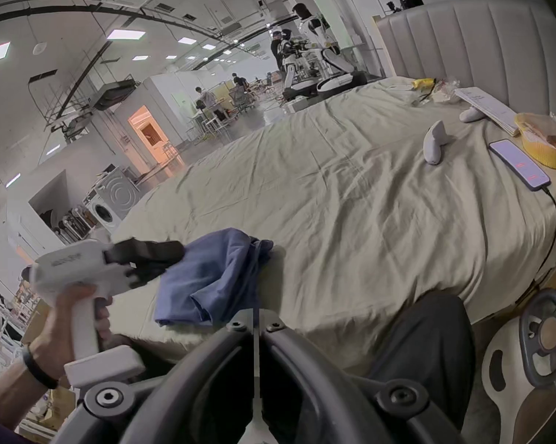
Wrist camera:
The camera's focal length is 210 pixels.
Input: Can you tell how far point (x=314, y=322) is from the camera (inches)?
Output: 9.4 inches
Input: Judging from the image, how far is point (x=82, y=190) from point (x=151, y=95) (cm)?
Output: 403.8 centimetres
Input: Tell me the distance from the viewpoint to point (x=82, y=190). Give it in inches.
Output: 189.8 inches
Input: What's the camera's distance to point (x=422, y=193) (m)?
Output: 0.307 metres
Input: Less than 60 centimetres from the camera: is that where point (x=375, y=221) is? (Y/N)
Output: Y
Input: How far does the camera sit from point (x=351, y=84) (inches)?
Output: 90.3 inches
